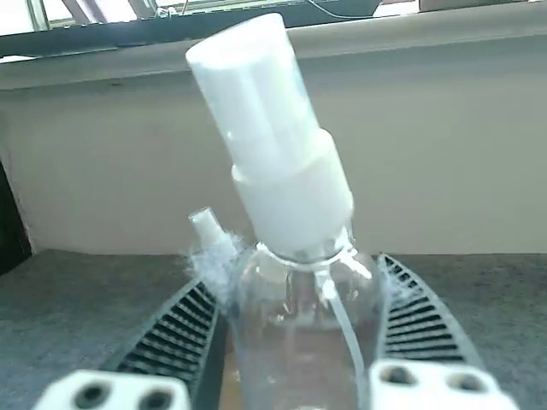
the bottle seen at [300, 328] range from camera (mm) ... 103
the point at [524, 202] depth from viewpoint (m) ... 0.418
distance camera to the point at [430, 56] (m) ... 0.389
